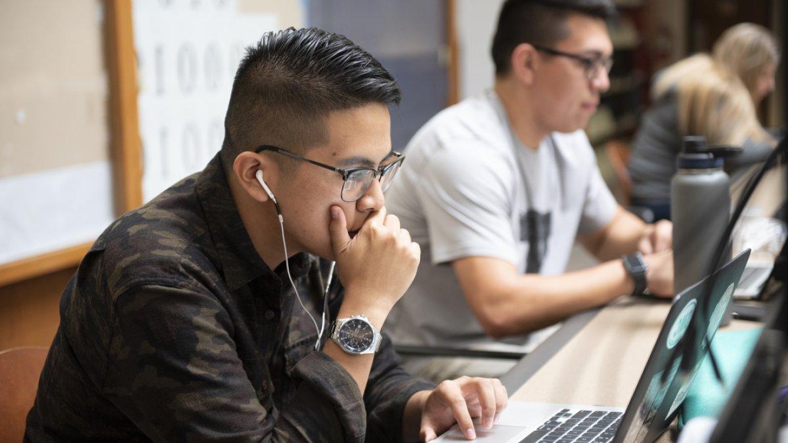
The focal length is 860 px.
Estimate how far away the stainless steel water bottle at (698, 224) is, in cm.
149.7
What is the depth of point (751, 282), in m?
1.897
